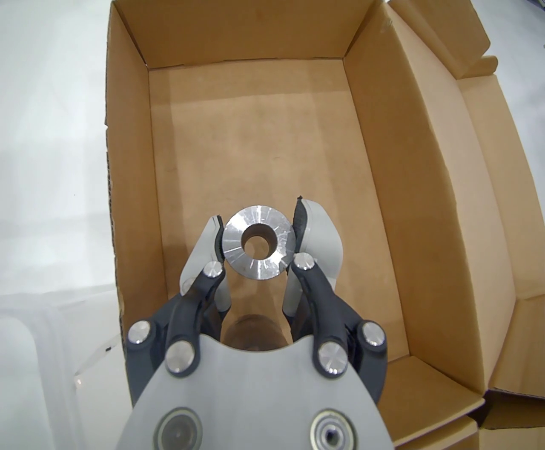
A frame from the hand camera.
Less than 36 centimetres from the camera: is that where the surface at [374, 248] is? Yes.
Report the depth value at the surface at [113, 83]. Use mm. 125 millimetres.
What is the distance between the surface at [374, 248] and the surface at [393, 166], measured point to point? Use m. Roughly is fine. 0.07 metres.
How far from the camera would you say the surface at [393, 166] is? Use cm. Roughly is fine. 17 centimetres.
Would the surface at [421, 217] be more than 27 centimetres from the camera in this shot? No.
